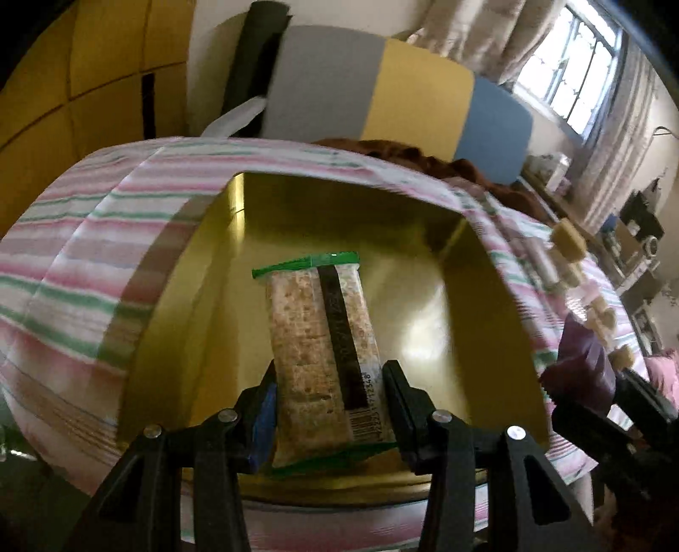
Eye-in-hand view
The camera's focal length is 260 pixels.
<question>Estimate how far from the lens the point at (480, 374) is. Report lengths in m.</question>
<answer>Approx. 0.207m.</answer>
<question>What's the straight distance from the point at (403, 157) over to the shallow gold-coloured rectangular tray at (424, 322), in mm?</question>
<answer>Approx. 589mm.</answer>
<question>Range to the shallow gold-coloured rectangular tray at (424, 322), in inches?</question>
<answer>Approx. 9.1in.</answer>
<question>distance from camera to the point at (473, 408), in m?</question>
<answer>Approx. 0.188m.</answer>
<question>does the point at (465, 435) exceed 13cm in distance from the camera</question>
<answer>No.</answer>
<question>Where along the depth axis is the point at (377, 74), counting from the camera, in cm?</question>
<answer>Approx. 66.9cm.</answer>
